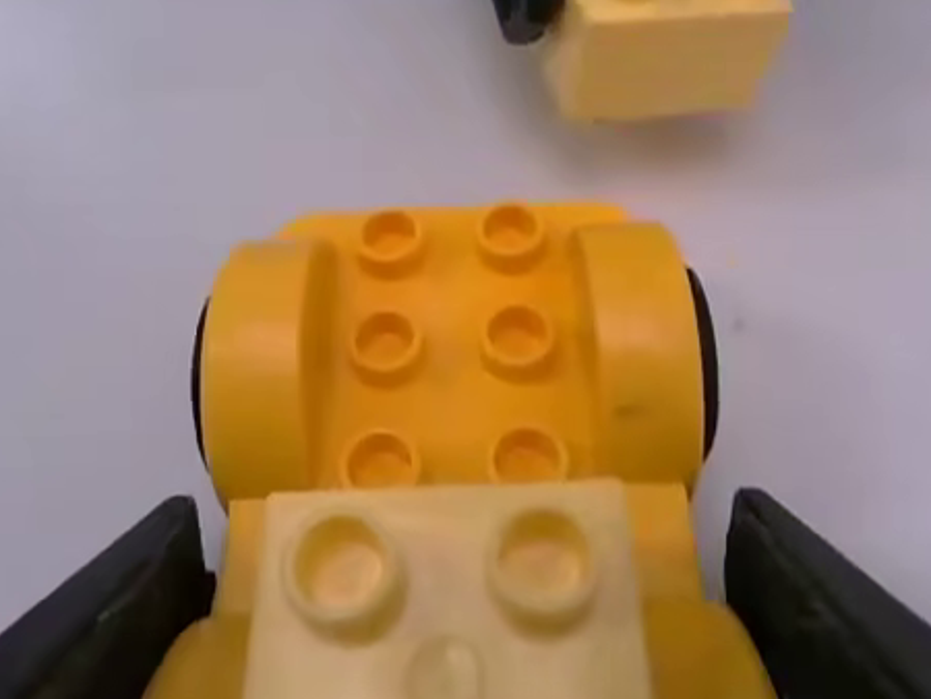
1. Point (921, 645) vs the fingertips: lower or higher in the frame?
Lower.
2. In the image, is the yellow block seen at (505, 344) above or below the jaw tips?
Above.
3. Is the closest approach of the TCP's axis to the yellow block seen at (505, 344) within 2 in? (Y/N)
Y.
